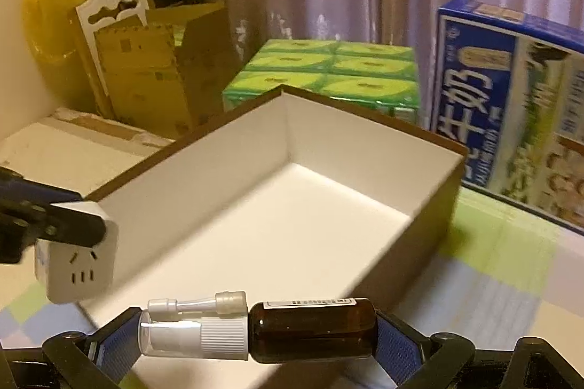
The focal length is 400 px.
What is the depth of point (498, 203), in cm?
45.4
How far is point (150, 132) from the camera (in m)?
1.341
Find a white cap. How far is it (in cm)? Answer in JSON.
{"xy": [198, 337], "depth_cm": 12.4}
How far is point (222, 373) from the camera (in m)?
0.334
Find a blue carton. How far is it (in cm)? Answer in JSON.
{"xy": [557, 113], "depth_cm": 33.7}
